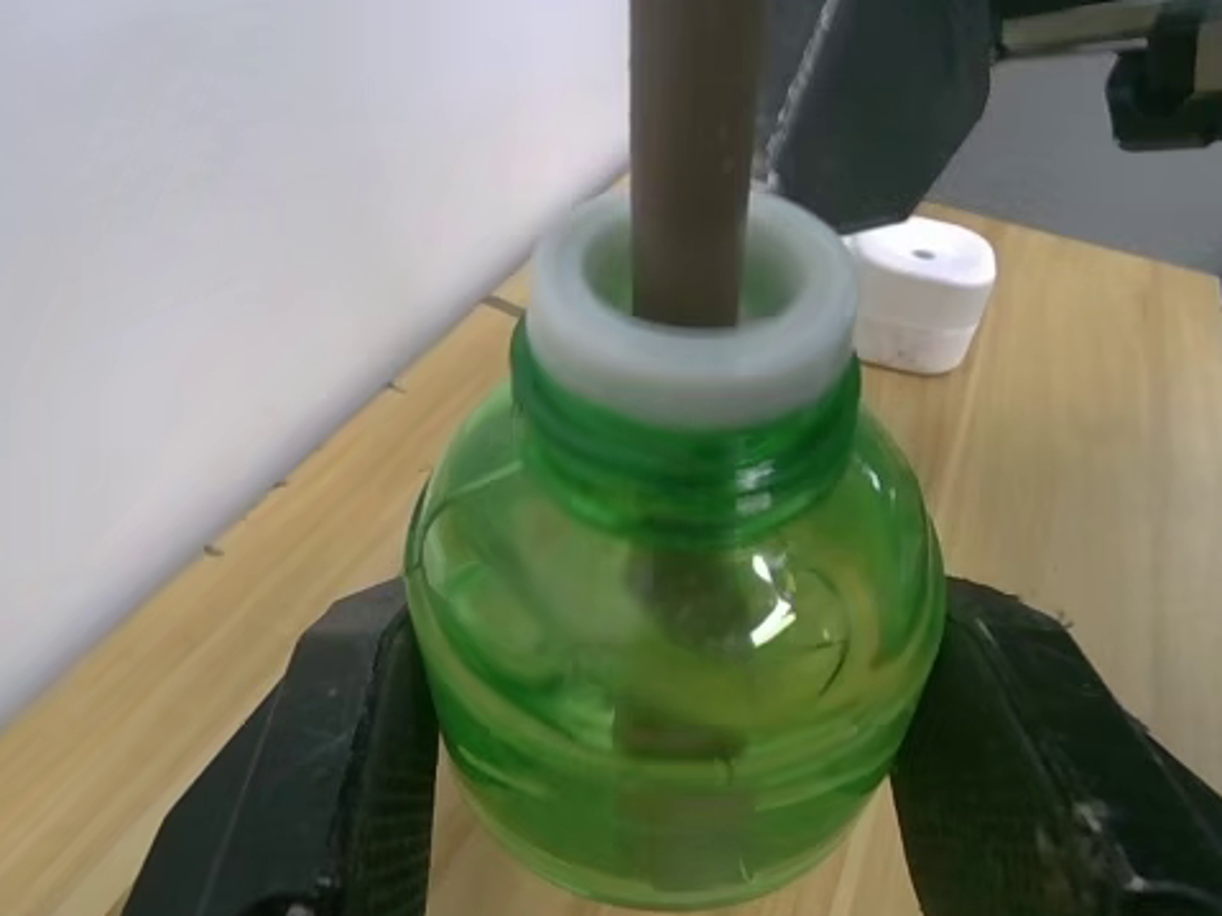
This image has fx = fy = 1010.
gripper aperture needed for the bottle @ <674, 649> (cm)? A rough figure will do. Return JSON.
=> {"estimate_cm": 4}
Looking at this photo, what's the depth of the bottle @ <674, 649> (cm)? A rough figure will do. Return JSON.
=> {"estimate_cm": 7}
